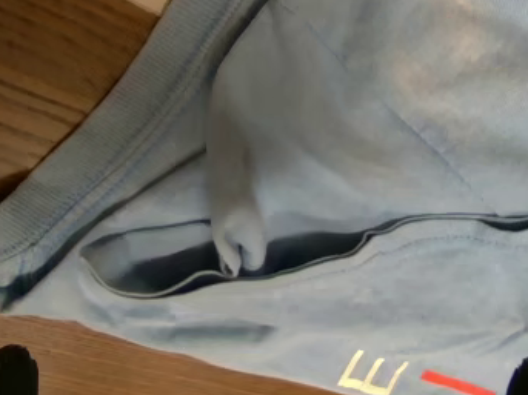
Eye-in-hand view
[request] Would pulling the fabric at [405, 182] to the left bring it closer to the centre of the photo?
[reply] yes
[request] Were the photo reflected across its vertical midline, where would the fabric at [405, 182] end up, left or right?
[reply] left
